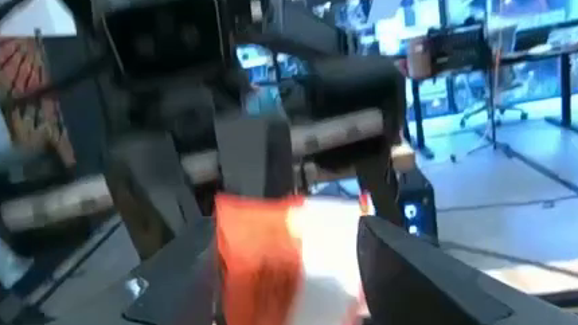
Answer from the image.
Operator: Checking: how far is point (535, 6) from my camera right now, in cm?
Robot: Close to 441.5 centimeters.
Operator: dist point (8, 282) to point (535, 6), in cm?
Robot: Straight line: 510.6 centimeters.
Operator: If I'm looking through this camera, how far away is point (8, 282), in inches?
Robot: That's 105.2 inches.
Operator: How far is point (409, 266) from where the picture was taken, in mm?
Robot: 81 millimeters from the camera.
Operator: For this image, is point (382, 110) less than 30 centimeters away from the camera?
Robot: Yep.
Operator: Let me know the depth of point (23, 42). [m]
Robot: The depth is 3.161 meters.
